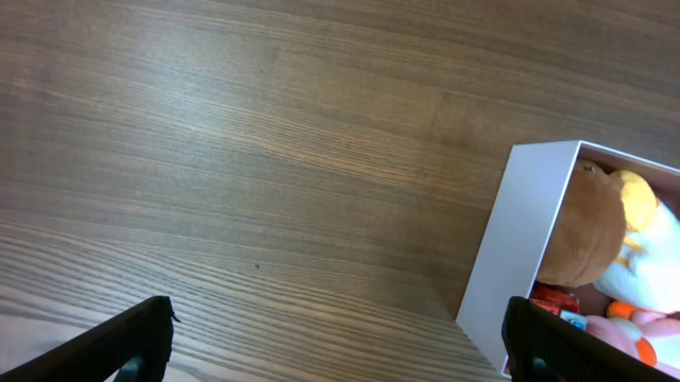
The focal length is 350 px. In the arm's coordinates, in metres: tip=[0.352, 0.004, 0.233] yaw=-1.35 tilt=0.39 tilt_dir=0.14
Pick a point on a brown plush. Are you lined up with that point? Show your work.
Brown plush: at (589, 231)
Going straight down, the gripper lands at: (331, 209)
Offset right in the picture ≈ 0.199 m
Offset up in the picture ≈ -0.007 m
Picture right, in the arm's axes = (cos(yaw), sin(yaw)) = (cos(-1.35), sin(-1.35)) = (0.219, -0.976)
Picture up, in the arm's axes = (-sin(yaw), cos(yaw)) = (0.976, 0.219)
Move = offset right * picture right + offset up * picture up = 0.199 * (0.219, -0.976) + (-0.007) * (0.976, 0.219) = (0.037, -0.196) m
Goal = tip + move = (0.352, 0.004) + (0.037, -0.196) = (0.389, -0.192) m
Length of the move = sqrt(0.037^2 + (-0.196)^2) = 0.199 m
Lined up (within 0.02 m)? 0.199 >= 0.02, so no
